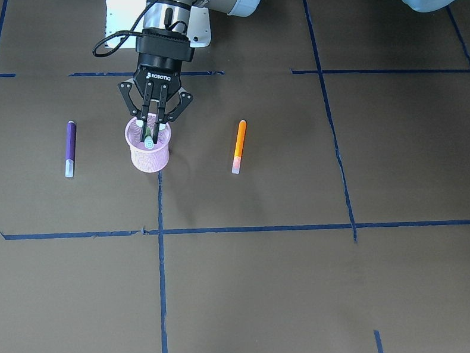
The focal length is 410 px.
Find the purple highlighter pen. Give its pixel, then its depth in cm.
(71, 141), 90.2 cm
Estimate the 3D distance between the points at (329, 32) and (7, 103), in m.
0.823
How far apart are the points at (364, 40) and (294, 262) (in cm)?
63.6
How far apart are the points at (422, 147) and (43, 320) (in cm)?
89.3
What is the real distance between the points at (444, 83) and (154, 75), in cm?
76.6
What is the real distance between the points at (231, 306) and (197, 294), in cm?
6.8
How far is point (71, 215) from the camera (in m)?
0.842
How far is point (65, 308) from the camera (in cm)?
76.4
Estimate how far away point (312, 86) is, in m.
1.006
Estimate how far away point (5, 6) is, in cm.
106.3
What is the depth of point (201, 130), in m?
0.936
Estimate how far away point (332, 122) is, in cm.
96.4
